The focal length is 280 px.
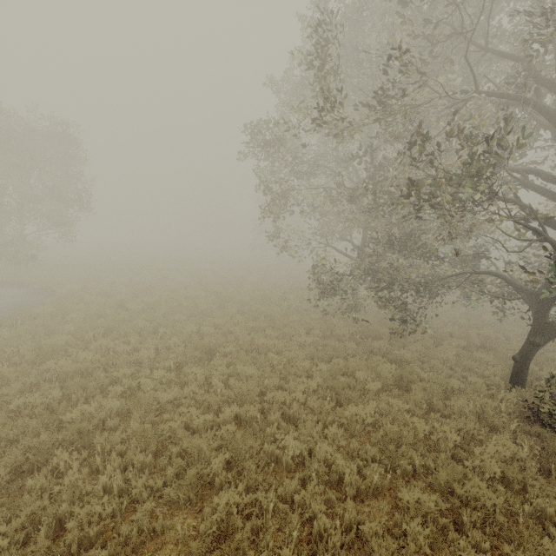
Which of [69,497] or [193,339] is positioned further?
[193,339]

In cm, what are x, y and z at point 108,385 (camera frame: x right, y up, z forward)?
(-476, -301, 779)

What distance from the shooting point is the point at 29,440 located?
200 inches

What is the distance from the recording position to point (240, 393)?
7406 mm

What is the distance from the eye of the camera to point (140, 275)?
74.2ft

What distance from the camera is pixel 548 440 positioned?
21.5ft

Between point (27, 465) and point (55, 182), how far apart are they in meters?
27.2

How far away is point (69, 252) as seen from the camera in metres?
33.1

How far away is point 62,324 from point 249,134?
469 inches

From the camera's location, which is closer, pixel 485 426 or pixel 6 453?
pixel 6 453

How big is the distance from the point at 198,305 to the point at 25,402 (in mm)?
8793

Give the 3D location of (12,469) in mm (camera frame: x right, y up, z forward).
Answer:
(-4639, -3348, 4859)

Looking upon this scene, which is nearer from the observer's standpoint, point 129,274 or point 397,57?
point 397,57

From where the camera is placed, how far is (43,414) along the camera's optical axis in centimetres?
586

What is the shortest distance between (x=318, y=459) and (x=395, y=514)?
1.57 m

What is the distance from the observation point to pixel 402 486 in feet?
17.8

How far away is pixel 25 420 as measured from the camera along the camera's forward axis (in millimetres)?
6023

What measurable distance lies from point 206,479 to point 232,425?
126 cm

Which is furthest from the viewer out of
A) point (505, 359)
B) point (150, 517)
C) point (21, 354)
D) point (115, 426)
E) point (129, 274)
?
point (129, 274)

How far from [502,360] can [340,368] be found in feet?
23.4

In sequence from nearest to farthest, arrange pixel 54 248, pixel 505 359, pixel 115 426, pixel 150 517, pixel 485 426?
pixel 150 517 → pixel 115 426 → pixel 485 426 → pixel 505 359 → pixel 54 248
